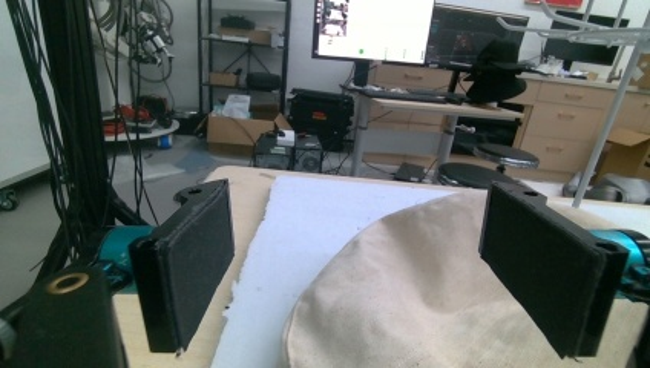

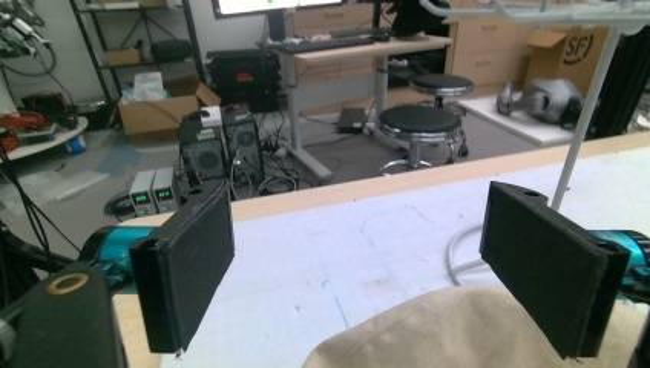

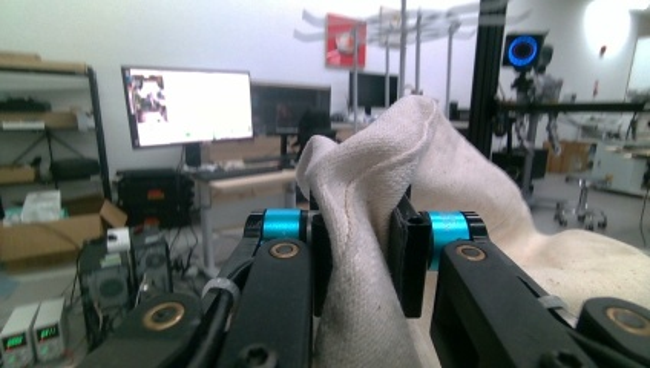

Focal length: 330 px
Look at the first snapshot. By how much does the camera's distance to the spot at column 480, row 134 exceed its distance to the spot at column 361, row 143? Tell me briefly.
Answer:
Looks like 0.81 meters.
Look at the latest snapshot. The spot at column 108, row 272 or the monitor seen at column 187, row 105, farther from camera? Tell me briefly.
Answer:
The monitor seen at column 187, row 105, by depth.
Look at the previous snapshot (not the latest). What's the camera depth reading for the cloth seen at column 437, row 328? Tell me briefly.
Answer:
About 0.16 meters.
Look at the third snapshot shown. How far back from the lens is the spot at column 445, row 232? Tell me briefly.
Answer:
Around 0.08 meters.
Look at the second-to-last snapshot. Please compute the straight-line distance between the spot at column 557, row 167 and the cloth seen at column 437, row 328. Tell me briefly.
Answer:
Estimated: 0.40 meters.
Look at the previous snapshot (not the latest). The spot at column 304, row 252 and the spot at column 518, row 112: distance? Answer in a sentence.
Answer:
It comes to 2.62 meters.
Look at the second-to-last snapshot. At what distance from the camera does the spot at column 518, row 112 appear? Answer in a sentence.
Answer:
That's 2.43 meters.
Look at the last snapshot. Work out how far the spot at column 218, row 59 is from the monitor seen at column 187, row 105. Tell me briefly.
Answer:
Estimated: 1.49 meters.
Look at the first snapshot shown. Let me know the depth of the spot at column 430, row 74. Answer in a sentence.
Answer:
The depth is 2.56 meters.
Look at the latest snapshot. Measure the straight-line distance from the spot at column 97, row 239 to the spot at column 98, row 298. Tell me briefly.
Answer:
0.31 meters or so.
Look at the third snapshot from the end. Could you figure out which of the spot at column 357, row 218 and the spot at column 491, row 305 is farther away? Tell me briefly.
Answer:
Farther: the spot at column 357, row 218
